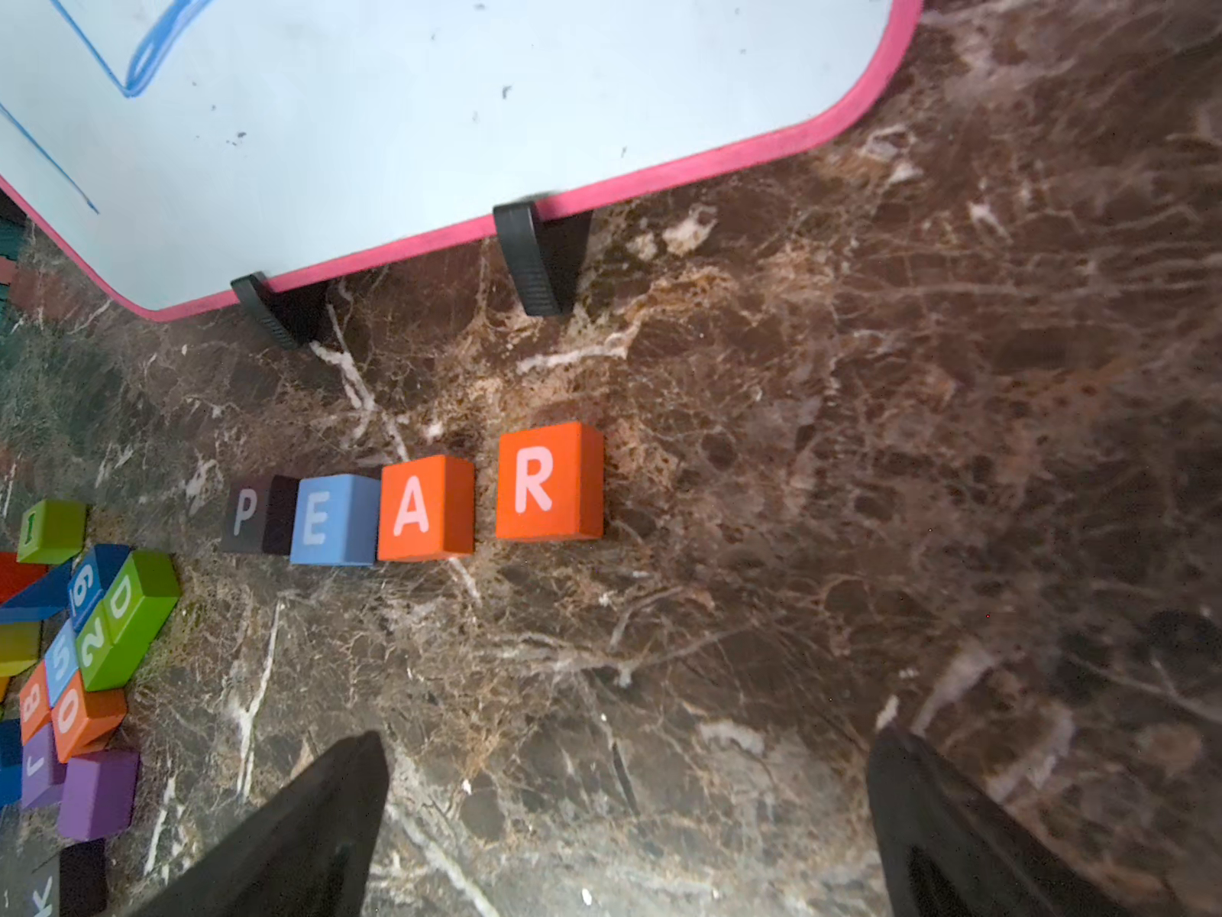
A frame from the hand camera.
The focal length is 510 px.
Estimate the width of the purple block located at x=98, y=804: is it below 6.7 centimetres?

Yes.

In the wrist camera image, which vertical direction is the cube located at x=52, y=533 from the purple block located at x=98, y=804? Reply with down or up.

Up.

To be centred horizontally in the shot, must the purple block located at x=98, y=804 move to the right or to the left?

Right.

